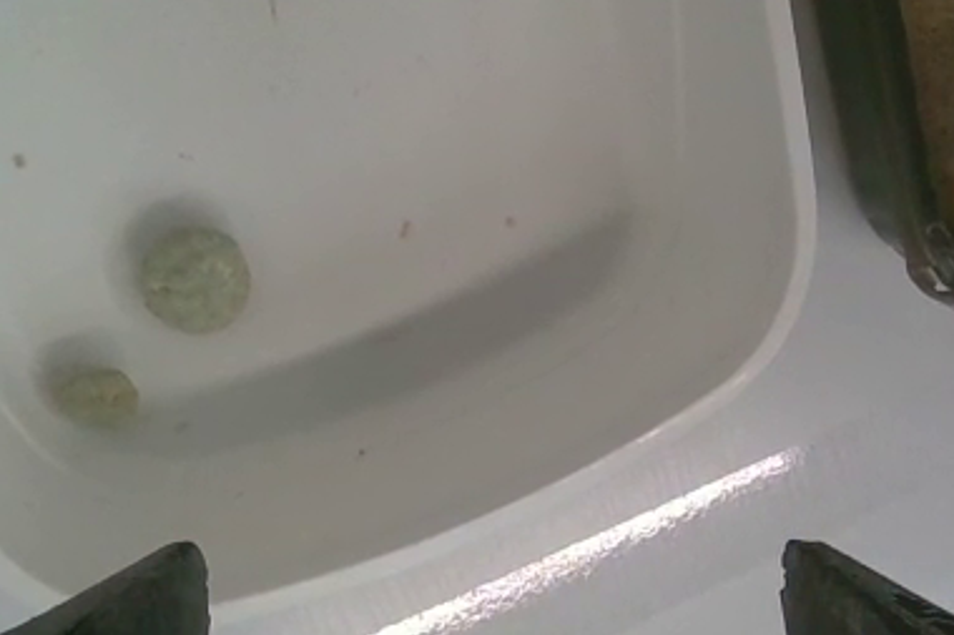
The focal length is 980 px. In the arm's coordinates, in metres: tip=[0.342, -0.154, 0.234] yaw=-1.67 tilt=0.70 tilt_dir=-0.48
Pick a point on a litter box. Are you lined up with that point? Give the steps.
Litter box: at (475, 86)
Spot straight below the gripper: (319, 363)
Gap right in the picture ~ 0.058 m
Gap up in the picture ~ 0.095 m
Picture right, in the arm's axes = (cos(yaw), sin(yaw)) = (cos(-1.67), sin(-1.67)) = (-0.099, -0.995)
Picture up, in the arm's axes = (-sin(yaw), cos(yaw)) = (0.995, -0.099)
Move = gap right * picture right + gap up * picture up = 0.058 * (-0.099, -0.995) + 0.095 * (0.995, -0.099) = (0.089, -0.067) m
Goal = tip + move = (0.342, -0.154) + (0.089, -0.067) = (0.431, -0.221) m
Length of the move = sqrt(0.089**2 + (-0.067)**2) = 0.111 m
Lined up (within 0.02 m)? 0.111 >= 0.02, so no
